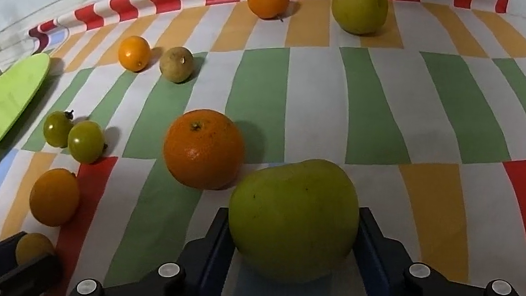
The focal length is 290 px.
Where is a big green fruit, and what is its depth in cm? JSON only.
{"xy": [293, 217], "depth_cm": 8.9}
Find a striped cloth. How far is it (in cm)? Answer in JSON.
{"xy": [479, 155], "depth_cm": 14.9}
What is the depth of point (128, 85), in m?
0.22
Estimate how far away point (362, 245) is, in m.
0.10
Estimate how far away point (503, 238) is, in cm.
11.3
